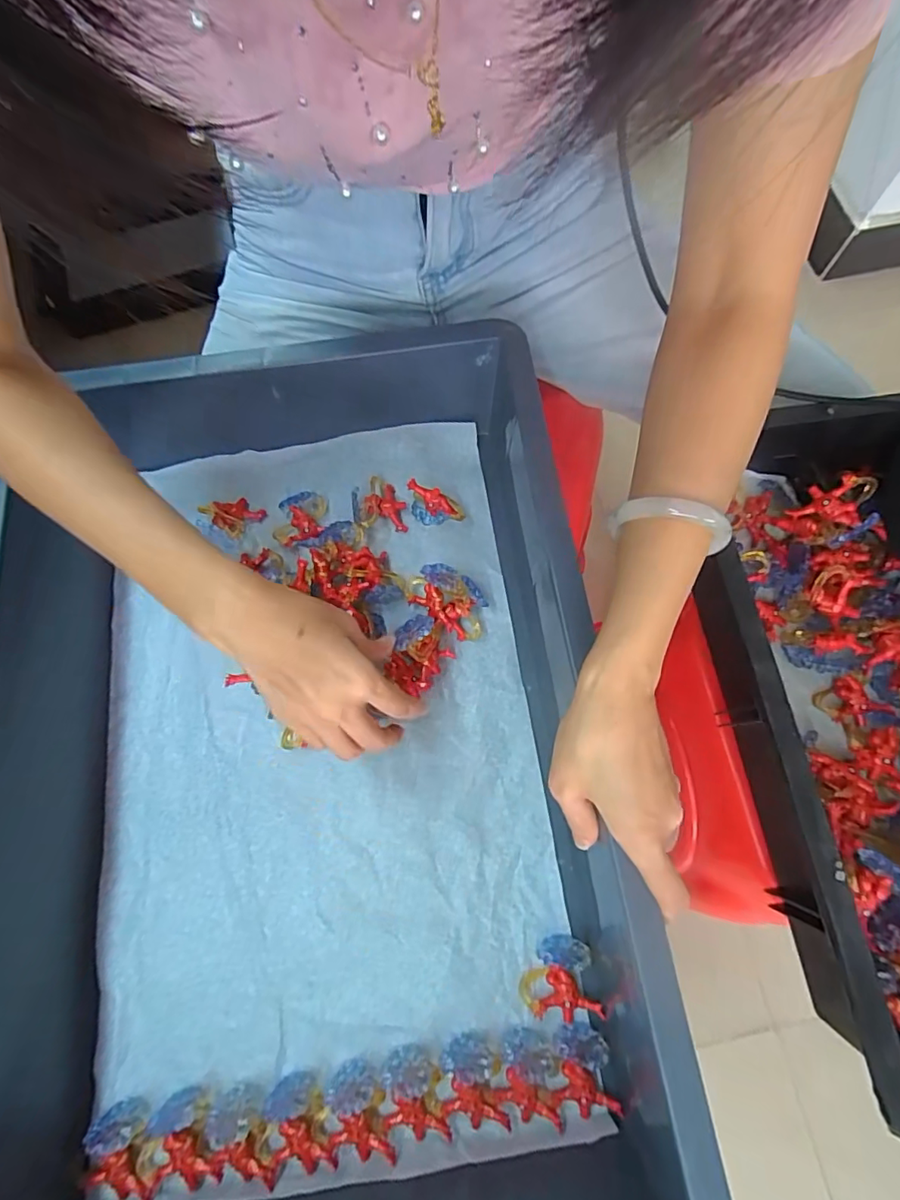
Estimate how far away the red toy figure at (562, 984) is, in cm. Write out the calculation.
Opposite edges: (563, 934), (564, 1022)
Actual span ≈ 6.2 cm
Span in pixels = sqrt((564 - 563)^2 + (1022 - 934)^2) = 88 px
Focal length ≈ 510 px
Depth = focal length * actual span / span in pixels = 510 * 6.2 / 88 = 35.9 cm
